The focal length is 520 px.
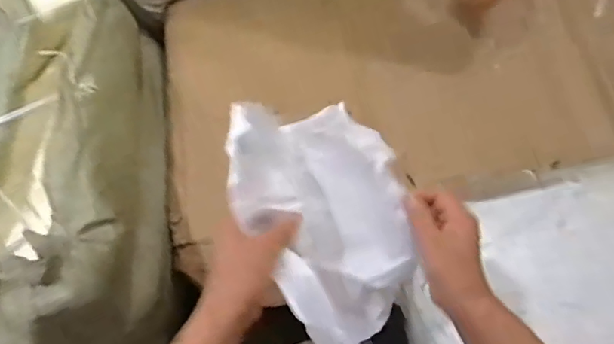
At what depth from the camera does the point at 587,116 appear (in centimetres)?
89.5

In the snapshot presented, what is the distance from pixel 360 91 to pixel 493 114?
0.232 m

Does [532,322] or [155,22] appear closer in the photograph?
[532,322]

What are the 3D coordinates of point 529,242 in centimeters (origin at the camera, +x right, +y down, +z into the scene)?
(29.9, 9.5, 70.6)

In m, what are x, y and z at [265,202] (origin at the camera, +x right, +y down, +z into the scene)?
(-0.039, 0.028, 0.479)

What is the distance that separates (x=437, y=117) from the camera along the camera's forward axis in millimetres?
931

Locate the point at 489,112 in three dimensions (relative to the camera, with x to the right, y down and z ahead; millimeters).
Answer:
(315, -103, 917)

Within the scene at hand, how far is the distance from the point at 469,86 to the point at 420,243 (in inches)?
20.79

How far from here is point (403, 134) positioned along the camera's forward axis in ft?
3.081

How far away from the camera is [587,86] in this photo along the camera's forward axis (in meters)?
0.919

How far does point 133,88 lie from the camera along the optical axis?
33.38 inches

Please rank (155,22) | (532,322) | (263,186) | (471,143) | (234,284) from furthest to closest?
(155,22) → (471,143) → (532,322) → (263,186) → (234,284)

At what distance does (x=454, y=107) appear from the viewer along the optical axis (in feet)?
3.057

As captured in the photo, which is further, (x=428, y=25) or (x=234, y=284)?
(x=428, y=25)

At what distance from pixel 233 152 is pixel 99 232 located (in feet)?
0.793

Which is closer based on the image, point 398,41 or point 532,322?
point 532,322

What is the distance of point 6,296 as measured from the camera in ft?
1.962

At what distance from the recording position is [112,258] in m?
0.597

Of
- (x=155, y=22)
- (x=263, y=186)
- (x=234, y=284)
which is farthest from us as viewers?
(x=155, y=22)

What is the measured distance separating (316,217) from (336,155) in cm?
7.4

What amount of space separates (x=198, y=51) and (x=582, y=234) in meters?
0.665

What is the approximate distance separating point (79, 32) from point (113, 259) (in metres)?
0.343

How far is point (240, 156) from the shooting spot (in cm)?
45.7
